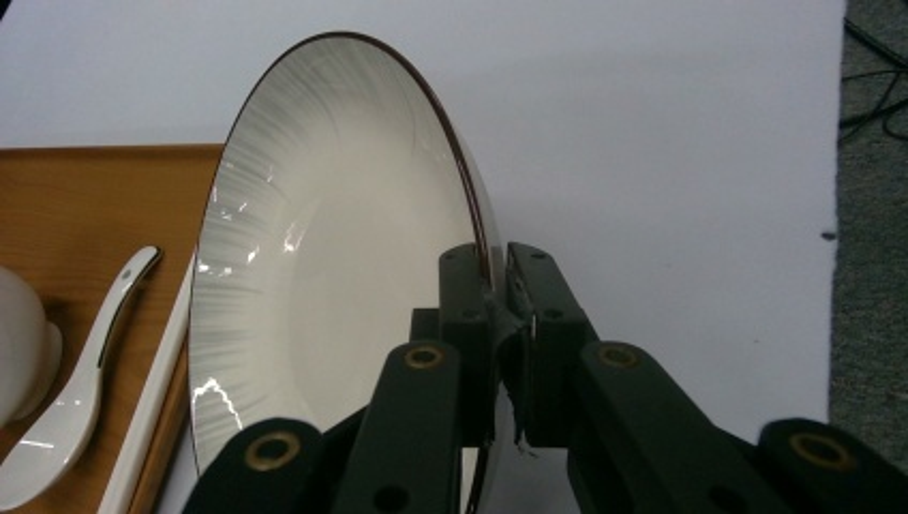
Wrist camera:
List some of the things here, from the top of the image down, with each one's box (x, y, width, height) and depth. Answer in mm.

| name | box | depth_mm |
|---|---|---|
| brown wooden tray | [0, 146, 221, 366] | 324 |
| white spoon | [0, 246, 161, 264] | 226 |
| white chopstick | [99, 255, 96, 259] | 216 |

